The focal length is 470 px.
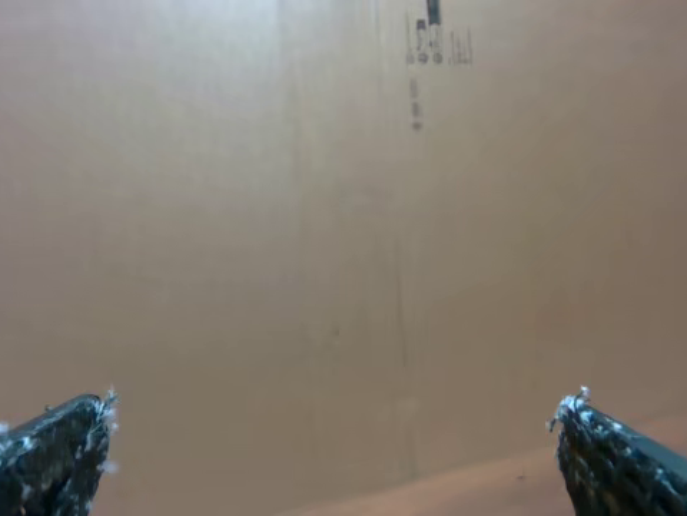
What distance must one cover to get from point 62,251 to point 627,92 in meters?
0.916

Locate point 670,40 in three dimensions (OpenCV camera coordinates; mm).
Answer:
(591, -392, 836)

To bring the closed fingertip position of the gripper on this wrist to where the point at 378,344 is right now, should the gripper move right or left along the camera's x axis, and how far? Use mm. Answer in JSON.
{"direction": "right", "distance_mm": 52}

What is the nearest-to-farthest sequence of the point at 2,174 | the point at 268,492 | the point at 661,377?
the point at 2,174, the point at 268,492, the point at 661,377

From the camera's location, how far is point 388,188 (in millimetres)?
677

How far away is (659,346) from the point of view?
0.822 m

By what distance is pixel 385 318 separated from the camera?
67.2 centimetres

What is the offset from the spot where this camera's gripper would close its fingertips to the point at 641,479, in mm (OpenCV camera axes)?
(47, 0, -24)

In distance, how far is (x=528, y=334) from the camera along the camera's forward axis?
0.741 metres

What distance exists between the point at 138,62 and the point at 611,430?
65.3cm

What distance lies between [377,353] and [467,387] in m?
0.158

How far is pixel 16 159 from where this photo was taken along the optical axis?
21.59 inches

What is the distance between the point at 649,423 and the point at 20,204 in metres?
0.996

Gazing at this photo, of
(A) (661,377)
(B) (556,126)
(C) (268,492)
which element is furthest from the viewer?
(A) (661,377)

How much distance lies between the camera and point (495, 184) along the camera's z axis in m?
0.728

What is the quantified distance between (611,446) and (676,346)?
945 mm

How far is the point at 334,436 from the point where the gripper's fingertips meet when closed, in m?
0.590

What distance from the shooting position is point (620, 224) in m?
0.799

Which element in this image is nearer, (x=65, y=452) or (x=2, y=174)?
(x=65, y=452)

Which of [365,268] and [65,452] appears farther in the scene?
[365,268]

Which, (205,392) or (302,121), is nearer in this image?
(205,392)

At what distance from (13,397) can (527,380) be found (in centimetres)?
71.0

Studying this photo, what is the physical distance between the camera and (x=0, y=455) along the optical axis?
67 millimetres

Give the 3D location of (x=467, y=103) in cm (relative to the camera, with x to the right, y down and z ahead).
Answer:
(19.1, -23.7, 71.6)

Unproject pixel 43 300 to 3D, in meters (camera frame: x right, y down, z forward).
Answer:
(-0.360, 0.051, 0.552)

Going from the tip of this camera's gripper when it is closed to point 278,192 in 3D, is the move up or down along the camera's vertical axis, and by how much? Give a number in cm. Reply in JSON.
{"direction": "up", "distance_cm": 12.2}

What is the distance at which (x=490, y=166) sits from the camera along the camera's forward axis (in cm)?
72.6
